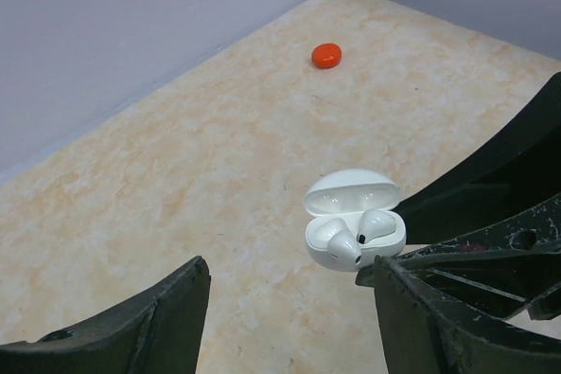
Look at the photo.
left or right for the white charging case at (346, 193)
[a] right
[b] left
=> [a] right
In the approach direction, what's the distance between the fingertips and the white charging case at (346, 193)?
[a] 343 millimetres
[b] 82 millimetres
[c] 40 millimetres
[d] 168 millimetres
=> [c] 40 millimetres
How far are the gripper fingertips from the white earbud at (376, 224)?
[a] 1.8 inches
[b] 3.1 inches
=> [a] 1.8 inches
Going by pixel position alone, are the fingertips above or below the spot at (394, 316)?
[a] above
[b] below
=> [a] above
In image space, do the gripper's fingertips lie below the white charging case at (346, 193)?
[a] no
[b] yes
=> [b] yes
